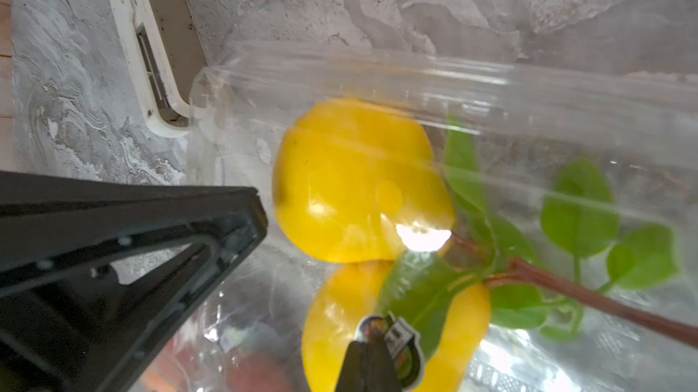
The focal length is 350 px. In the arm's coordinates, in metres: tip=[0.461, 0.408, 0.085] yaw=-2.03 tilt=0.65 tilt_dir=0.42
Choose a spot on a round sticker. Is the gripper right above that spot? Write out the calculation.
Round sticker: at (398, 347)
Going straight down, the gripper lands at: (448, 276)
Error right in the image ~ 0.007 m (measured parallel to the ground, though from here the point appears left of the landing spot)
Error up in the image ~ 0.004 m
Image right, in the arm's axes = (cos(yaw), sin(yaw)) = (cos(-2.03), sin(-2.03)) = (-0.443, -0.896)
Image up, in the arm's axes = (-sin(yaw), cos(yaw)) = (0.896, -0.443)
Move = error right * image right + error up * image up = 0.007 * (-0.443, -0.896) + 0.004 * (0.896, -0.443) = (0.000, -0.008) m
Goal = tip + move = (0.461, 0.408) + (0.000, -0.008) = (0.461, 0.400) m
Length of the move = sqrt(0.000**2 + (-0.008)**2) = 0.008 m
Lined up (within 0.02 m)? 0.008 < 0.02, so yes
